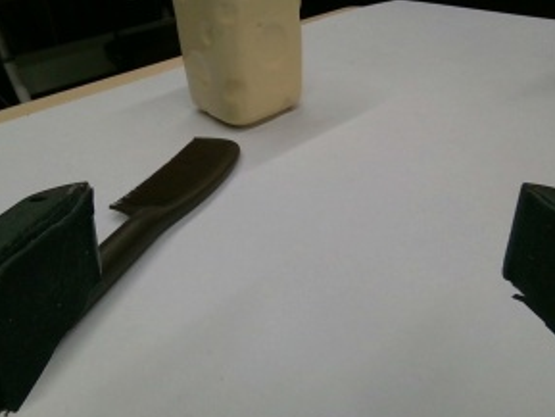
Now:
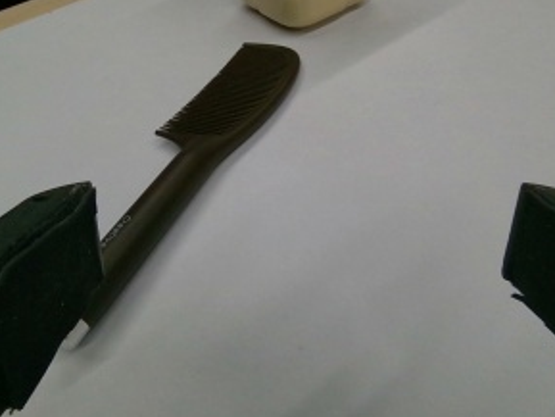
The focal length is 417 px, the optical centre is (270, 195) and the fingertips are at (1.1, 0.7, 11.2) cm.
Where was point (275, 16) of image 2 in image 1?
[222, 116]
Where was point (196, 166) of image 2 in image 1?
[141, 231]
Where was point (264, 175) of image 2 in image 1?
[201, 239]
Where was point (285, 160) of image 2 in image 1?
[221, 226]
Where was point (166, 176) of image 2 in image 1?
[114, 238]
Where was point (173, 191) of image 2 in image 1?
[119, 251]
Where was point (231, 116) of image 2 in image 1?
[176, 191]
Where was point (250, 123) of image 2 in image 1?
[193, 197]
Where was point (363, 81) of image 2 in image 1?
[293, 165]
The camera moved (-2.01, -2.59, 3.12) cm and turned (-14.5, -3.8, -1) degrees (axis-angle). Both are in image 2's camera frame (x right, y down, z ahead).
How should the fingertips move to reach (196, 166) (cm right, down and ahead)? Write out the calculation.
In image 1: (141, 231)
Lens distortion: small
With the camera's turn undone = (141, 231) rotated by (14.5, 3.8, 1) degrees = (170, 123)
Disparity in y = 123 − 166 = -43 px
Pixels from centre = 123 − 195 = -72 px
Depth = (focal length × move down − pixels from centre × move ahead) ÷ disparity = (417 × (-2.59) − (-72) × 3.12) ÷ (-43) = (-1080.03 − (-224.64)) ÷ (-43) = -855.39 ÷ (-43) = 19.9 cm
Right of the camera = (x − centre x) × depth ÷ focal length = (196 − 270) × 19.9 ÷ 417 = -3.5 cm
Down from the camera = (y − centre y) × depth ÷ focal length = (166 − 195) × 19.9 ÷ 417 = -1.4 cm
From the fingertips = (right, down, depth) − fingertips = (-3.5, -1.4, 19.9) − (1.1, 0.7, 11.2) = (-4.6, -2.1, 8.7) cm
Would the fingertips close on that exact spot? no
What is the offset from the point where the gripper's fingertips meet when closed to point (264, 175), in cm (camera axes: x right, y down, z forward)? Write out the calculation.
In image 1: (201, 239)
Lens distortion: small
With the camera's turn undone = (201, 239) rotated by (14.5, 3.8, 1) degrees = (229, 132)
Disparity in y = 132 − 175 = -43 px
Pixels from centre = 132 − 195 = -63 px
Depth = (focal length × move down − pixels from centre × move ahead) ÷ disparity = (417 × (-2.59) − (-63) × 3.12) ÷ (-43) = (-1080.03 − (-196.56)) ÷ (-43) = -883.47 ÷ (-43) = 20.5 cm
Right of the camera = (x − centre x) × depth ÷ focal length = (264 − 270) × 20.5 ÷ 417 = -0.3 cm
Down from the camera = (y − centre y) × depth ÷ focal length = (175 − 195) × 20.5 ÷ 417 = -1.0 cm
From the fingertips = (right, down, depth) − fingertips = (-0.3, -1.0, 20.5) − (1.1, 0.7, 11.2) = (-1.4, -1.7, 9.3) cm
Would the fingertips close on that exact spot? no
